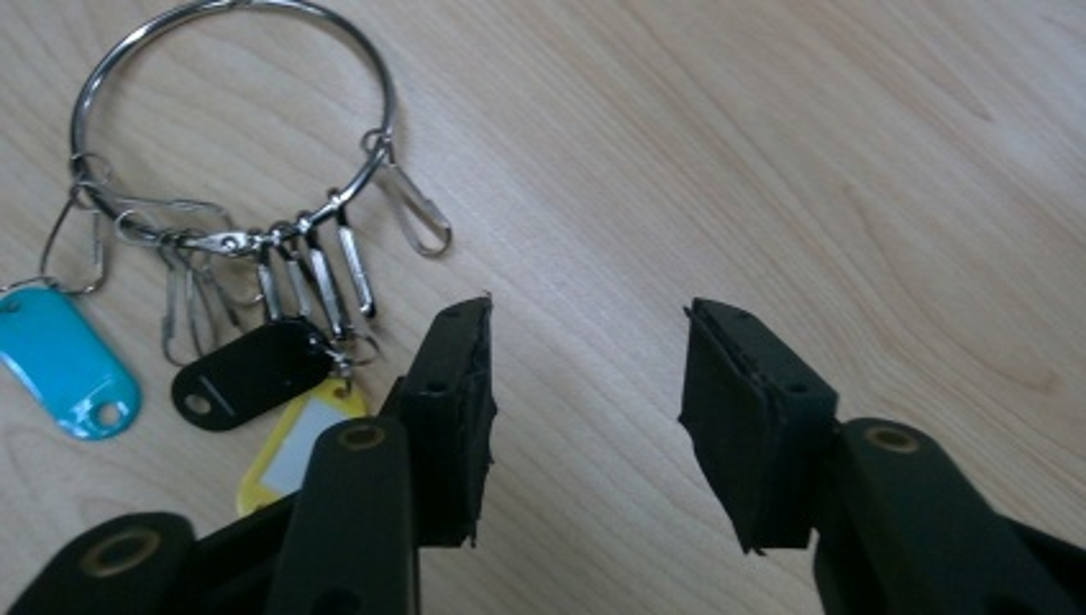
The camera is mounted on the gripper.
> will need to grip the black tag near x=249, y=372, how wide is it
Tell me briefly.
Roughly 0.020 metres.
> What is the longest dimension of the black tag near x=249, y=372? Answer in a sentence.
It's about 0.043 metres long.
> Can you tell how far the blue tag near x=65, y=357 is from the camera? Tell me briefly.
Roughly 0.151 metres.
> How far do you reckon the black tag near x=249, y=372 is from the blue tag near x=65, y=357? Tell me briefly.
Approximately 0.050 metres.
